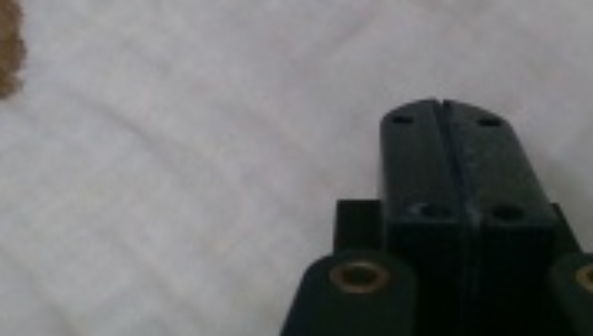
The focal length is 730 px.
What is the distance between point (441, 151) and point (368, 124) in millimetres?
38

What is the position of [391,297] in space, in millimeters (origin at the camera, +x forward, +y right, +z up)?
(65, 9, -11)

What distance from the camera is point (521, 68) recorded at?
0.12 metres

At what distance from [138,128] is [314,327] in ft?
0.25

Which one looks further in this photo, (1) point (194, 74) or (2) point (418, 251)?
(1) point (194, 74)

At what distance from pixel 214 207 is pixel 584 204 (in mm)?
59

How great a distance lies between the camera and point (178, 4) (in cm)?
13.5

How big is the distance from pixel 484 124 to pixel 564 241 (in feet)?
0.07

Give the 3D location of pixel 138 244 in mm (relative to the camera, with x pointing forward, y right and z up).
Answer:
(121, -25, -12)

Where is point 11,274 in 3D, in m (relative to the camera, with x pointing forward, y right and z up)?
(0.122, -0.045, -0.017)

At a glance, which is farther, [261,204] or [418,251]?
[261,204]

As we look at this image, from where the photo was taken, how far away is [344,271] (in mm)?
70

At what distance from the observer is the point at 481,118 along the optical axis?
93mm

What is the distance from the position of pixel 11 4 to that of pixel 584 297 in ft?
0.39

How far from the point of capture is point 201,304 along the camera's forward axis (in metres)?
0.12

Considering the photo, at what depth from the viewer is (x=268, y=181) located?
121mm

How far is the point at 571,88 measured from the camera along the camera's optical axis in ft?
0.39

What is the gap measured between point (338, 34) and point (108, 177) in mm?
46

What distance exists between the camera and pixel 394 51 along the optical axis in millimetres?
126

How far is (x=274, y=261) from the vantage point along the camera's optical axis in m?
0.12
